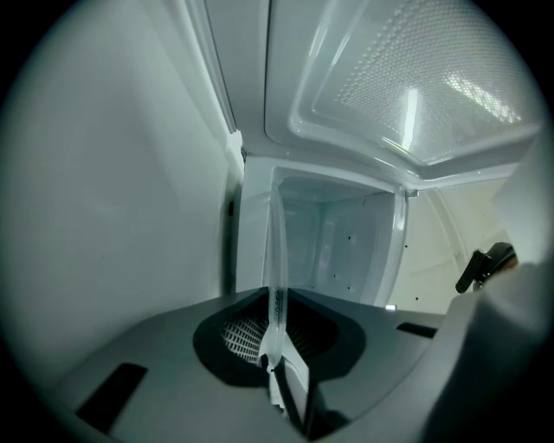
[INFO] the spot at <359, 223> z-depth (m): 0.24
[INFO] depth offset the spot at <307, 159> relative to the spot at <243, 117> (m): 0.05
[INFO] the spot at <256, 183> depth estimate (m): 0.12
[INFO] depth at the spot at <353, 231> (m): 0.26
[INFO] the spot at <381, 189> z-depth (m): 0.15
